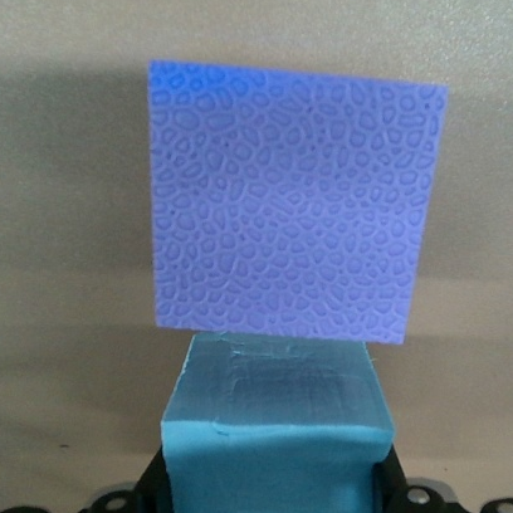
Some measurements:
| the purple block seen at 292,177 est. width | 6.0 cm |
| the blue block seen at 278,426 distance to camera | 12.9 cm |
